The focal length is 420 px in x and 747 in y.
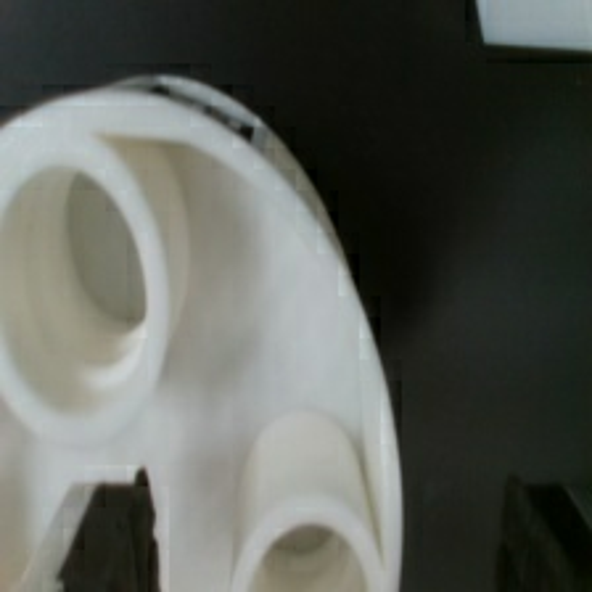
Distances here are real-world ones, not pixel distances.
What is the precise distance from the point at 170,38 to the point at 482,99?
73 mm

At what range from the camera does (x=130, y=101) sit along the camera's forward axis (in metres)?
0.066

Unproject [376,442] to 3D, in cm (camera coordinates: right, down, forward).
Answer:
(1.5, 1.7, 8.4)

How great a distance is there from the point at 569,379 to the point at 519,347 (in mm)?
17

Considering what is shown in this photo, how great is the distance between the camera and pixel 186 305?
0.093 m

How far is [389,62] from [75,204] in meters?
0.074

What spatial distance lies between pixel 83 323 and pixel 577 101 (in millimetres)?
120

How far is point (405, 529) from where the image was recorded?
12.1 centimetres

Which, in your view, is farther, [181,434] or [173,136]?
[181,434]

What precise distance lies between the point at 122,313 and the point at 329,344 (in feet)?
0.161

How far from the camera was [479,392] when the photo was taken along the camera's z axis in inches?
4.52

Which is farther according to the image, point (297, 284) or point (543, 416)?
point (543, 416)

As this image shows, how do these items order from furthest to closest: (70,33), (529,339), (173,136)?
(529,339)
(70,33)
(173,136)

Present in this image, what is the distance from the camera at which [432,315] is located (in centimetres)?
11.0

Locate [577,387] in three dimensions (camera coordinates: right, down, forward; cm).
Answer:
(7.7, 1.5, 11.7)

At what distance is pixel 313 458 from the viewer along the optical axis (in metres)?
0.089

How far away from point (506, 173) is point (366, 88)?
0.124 ft

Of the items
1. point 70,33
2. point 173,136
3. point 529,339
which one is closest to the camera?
point 173,136

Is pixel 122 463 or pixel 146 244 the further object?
pixel 122 463

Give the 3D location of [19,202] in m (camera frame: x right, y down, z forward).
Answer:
(-0.048, -0.009, 0.072)

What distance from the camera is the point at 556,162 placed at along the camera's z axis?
0.344 feet

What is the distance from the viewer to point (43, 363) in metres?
0.079

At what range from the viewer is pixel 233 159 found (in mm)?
69
